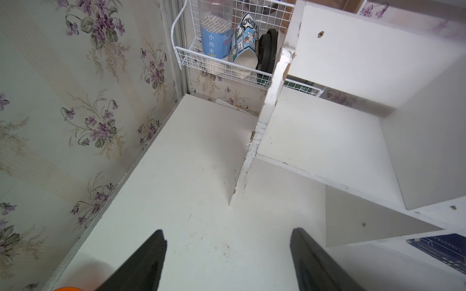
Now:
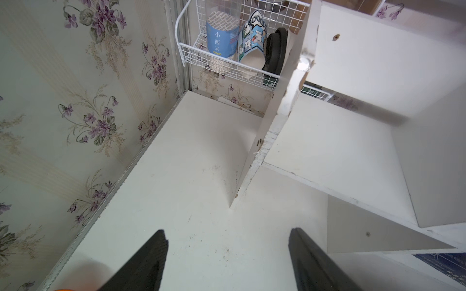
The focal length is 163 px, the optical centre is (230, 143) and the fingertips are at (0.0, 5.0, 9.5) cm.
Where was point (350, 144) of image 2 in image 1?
[340, 135]
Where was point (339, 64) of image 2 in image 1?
[325, 59]
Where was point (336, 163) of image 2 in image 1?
[327, 153]
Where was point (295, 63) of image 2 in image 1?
[279, 56]
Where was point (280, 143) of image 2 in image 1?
[273, 136]
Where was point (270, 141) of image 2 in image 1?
[260, 131]
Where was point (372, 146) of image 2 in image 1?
[362, 137]
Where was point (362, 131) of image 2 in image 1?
[353, 123]
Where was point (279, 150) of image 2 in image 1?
[271, 142]
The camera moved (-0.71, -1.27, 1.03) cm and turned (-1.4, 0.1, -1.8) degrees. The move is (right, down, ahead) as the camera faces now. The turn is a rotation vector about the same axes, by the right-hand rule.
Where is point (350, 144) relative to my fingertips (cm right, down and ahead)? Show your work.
In image 1: (340, 135)
Lens distortion: small
Without the rotation = (340, 135) rotated by (1.4, -0.1, 1.8) degrees = (340, 134)
Disparity in x = 340 - 350 = -10 px
Pixels from centre = 340 - 230 = 110 px
Depth = (focal length * move right - pixels from centre * move ahead) / disparity = (163 * (-0.71) - 110 * 1.03) / (-10) = (-115.73 - 113.3) / (-10) = -229.03 / (-10) = 22.9 cm
Right of the camera = (x - centre x) * depth / focal length = (350 - 230) * 22.9 / 163 = 16.9 cm
Down from the camera = (y - centre y) * depth / focal length = (144 - 143) * 22.9 / 163 = 0.1 cm
From the fingertips = (right, down, depth) - fingertips = (16.9, 0.1, 22.9) - (0.0, 5.0, 9.5) = (16.9, -4.9, 13.4) cm
Between the fingers? no
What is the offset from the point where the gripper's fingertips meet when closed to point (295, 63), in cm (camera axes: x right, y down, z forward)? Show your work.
In image 1: (279, 56)
Lens distortion: small
Without the rotation = (279, 56) rotated by (1.4, -0.1, 1.8) degrees = (282, 52)
Disparity in x = 282 - 295 = -13 px
Pixels from centre = 282 - 230 = 52 px
Depth = (focal length * move right - pixels from centre * move ahead) / disparity = (163 * (-0.71) - 52 * 1.03) / (-13) = (-115.73 - 53.56) / (-13) = -169.29 / (-13) = 13.0 cm
Right of the camera: about 5.3 cm
Down from the camera: about -6.0 cm
From the fingertips = (right, down, depth) - fingertips = (5.3, -6.0, 13.0) - (0.0, 5.0, 9.5) = (5.3, -11.0, 3.5) cm
Between the fingers? no
